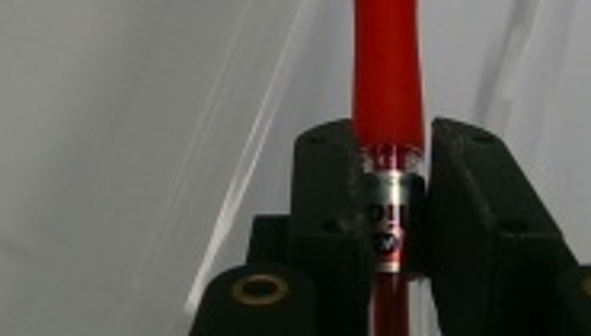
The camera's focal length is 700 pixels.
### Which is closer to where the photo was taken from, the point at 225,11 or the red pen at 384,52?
The red pen at 384,52 is closest.

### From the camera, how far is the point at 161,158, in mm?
I'd say 207 mm.

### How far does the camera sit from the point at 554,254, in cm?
7.2 cm or so.

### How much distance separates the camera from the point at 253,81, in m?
Somewhere near 0.210 m.

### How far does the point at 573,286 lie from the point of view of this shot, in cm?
Approximately 7.0 cm.

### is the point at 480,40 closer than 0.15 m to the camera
No.

